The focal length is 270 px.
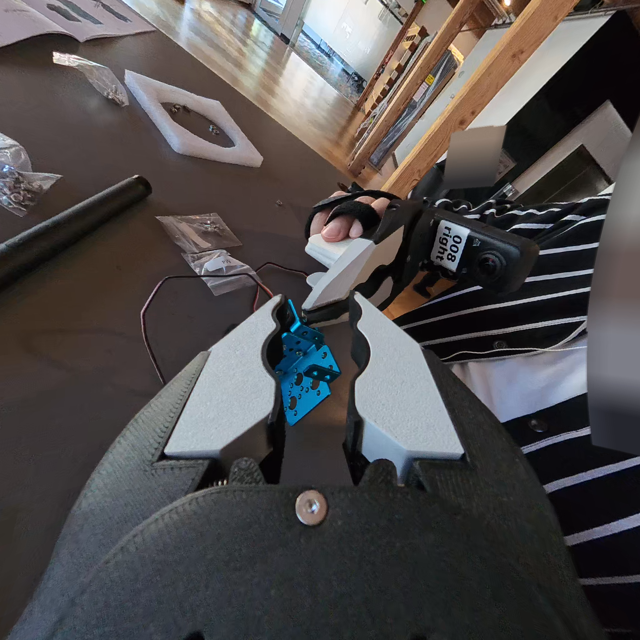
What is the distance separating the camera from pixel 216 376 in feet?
0.275

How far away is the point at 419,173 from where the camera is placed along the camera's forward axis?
2.184 metres

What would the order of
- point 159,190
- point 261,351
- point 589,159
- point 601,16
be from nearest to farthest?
point 261,351
point 159,190
point 601,16
point 589,159

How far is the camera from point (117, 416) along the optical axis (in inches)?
5.32

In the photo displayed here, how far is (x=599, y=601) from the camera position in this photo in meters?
0.188

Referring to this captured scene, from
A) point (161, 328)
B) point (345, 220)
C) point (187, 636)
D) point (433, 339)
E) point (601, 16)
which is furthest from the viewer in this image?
point (601, 16)

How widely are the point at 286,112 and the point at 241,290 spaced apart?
476.8cm

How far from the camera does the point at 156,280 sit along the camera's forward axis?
0.621ft

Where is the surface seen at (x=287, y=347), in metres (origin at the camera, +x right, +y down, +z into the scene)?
(-0.020, 0.016, 0.163)

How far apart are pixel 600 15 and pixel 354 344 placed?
5716 millimetres

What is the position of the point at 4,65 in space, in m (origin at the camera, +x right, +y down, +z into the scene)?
(-0.259, -0.208, 0.220)

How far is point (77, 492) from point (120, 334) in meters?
0.079

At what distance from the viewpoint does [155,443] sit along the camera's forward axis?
6.5 cm

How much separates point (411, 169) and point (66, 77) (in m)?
2.373

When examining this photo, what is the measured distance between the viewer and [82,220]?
0.169 m

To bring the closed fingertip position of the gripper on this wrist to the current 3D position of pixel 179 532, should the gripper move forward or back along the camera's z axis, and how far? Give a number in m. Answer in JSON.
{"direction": "back", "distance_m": 0.106}

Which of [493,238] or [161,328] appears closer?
[161,328]

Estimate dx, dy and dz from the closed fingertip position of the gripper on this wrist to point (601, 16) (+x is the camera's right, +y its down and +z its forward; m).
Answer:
(3.280, -3.521, 2.971)

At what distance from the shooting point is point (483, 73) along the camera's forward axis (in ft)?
5.727

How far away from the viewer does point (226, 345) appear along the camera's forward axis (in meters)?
0.097

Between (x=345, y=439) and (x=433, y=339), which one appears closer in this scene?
(x=345, y=439)

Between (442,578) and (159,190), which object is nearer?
(442,578)

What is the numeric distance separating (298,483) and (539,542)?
5.61 inches

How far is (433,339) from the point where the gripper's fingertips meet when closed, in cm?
24.8

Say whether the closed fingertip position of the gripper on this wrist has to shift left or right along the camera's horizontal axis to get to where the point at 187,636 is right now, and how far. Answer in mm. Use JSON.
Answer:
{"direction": "left", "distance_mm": 18}

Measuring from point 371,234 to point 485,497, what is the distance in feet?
0.527

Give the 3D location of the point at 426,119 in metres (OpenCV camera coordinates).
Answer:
(1.972, -3.713, 4.972)
